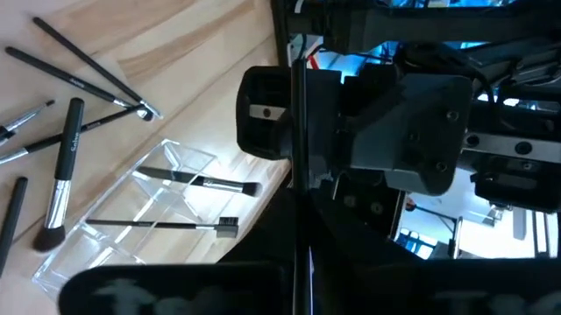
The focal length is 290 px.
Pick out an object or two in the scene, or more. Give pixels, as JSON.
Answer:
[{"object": "clear tray", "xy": [131, 218]}]

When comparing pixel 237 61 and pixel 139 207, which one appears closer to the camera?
pixel 139 207

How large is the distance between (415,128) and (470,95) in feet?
0.085

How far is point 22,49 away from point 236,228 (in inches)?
9.67

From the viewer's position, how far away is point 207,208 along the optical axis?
0.457 meters

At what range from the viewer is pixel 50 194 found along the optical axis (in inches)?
9.58

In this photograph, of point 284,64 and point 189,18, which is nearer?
point 189,18

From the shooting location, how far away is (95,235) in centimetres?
29.2

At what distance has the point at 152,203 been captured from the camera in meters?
0.351

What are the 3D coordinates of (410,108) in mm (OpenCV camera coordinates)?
(61, -21, 131)

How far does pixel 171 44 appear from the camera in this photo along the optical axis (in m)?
0.311

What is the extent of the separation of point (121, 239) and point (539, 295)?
0.367 meters

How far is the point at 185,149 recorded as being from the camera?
375mm

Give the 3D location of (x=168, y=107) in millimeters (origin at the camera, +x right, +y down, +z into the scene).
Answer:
(-129, -56, 333)

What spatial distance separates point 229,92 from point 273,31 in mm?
150

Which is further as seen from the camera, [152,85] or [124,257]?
[124,257]

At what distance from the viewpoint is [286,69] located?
0.188 m

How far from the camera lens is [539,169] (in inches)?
5.40
